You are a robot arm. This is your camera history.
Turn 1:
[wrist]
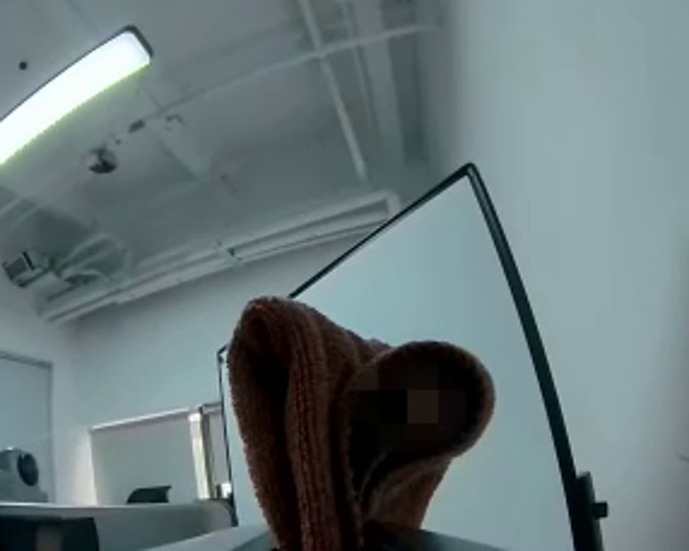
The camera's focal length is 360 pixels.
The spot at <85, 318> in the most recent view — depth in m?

3.29

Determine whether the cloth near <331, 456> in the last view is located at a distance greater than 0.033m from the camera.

yes

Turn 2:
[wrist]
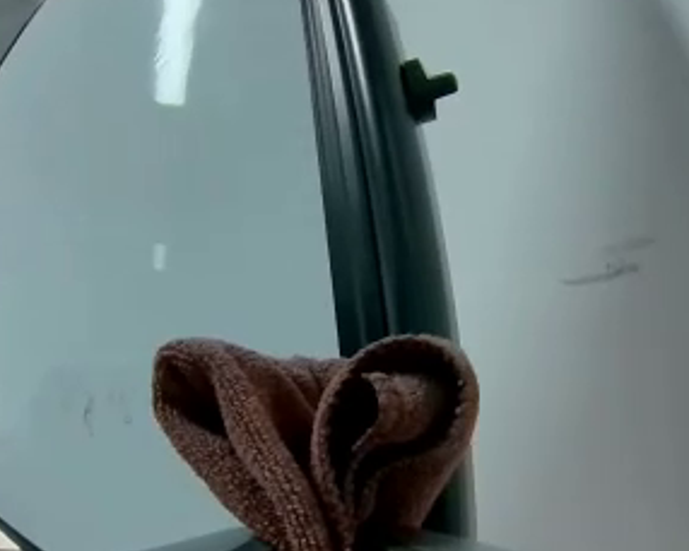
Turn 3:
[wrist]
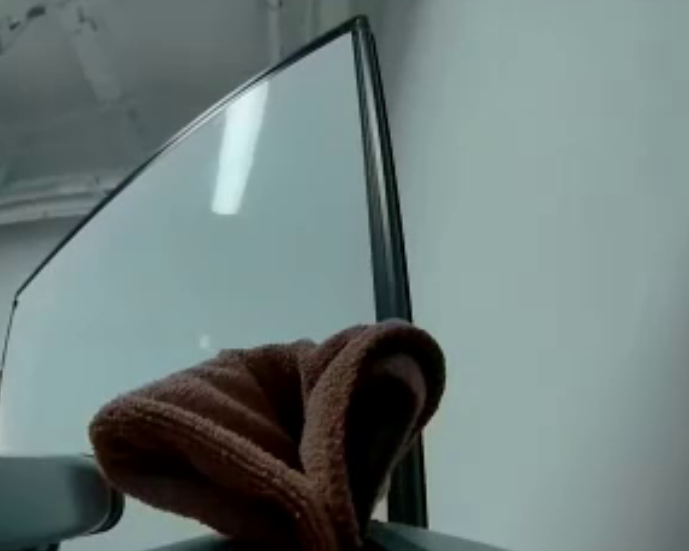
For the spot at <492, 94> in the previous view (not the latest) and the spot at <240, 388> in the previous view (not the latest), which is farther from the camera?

spot at <492, 94> in the previous view (not the latest)

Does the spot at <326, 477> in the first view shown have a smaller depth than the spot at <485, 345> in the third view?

yes

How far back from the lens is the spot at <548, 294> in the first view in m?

1.23

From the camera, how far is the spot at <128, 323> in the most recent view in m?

0.40

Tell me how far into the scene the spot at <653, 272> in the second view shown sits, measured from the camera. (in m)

0.33

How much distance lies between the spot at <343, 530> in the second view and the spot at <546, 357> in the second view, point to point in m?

0.50

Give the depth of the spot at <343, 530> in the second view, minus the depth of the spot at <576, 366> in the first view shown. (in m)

-0.99

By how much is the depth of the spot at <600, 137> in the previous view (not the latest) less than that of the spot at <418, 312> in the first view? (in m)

0.32

